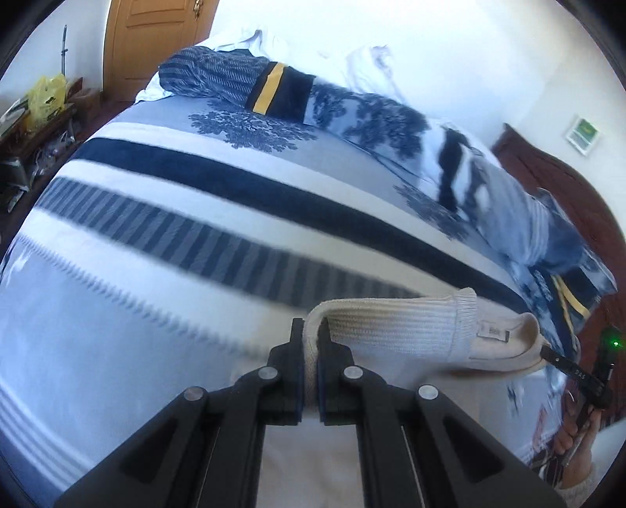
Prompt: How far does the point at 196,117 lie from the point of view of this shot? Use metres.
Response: 0.539 meters

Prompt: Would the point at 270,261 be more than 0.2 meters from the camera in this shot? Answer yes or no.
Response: Yes

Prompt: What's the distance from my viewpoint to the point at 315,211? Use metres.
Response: 0.477 meters

